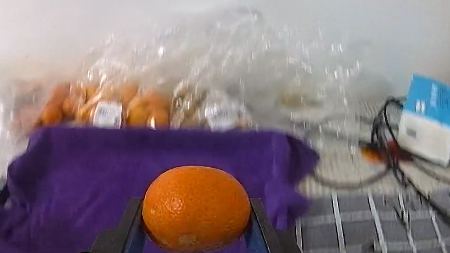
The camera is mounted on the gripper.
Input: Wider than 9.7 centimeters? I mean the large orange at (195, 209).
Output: No.
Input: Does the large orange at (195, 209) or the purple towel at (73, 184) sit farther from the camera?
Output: The purple towel.
